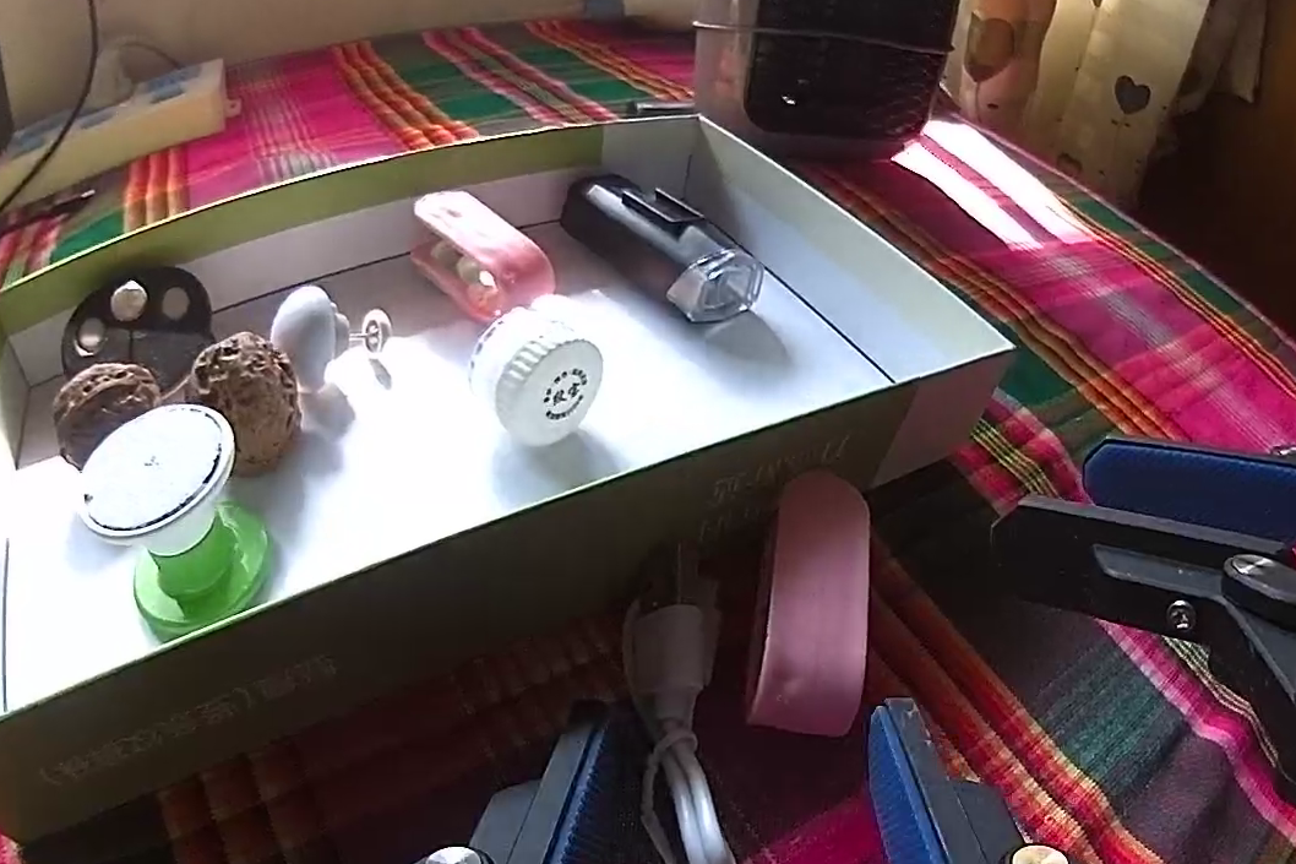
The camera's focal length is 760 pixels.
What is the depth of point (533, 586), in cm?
12.4
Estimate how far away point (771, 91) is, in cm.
27.6
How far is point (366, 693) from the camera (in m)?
0.116
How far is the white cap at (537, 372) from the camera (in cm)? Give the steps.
Real size ≈ 2.6 cm
Opposite edges: (493, 415), (581, 332)
Size in the image = √((581 − 493)² + (415 − 332)²) = 121 px
Depth = focal length × real size / size in the image = 760 × 2.6 / 121 = 16.3 cm
